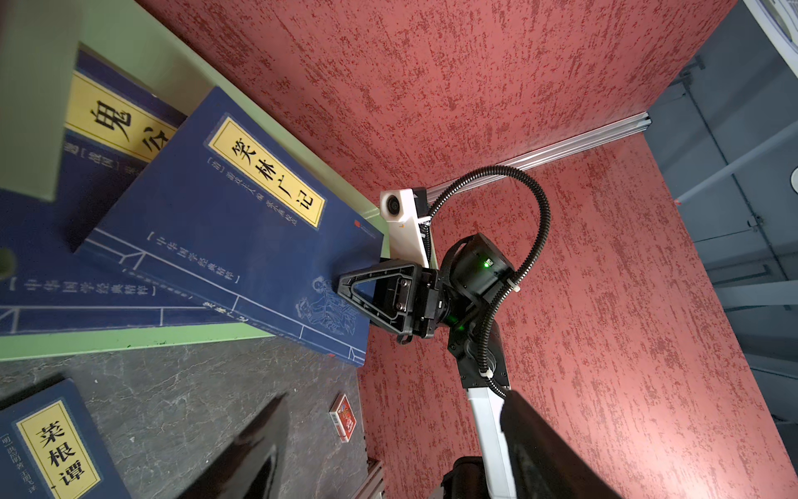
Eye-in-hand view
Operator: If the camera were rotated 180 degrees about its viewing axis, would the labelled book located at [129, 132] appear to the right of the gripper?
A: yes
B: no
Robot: A
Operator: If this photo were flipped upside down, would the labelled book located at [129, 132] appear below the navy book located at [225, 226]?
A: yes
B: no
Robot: A
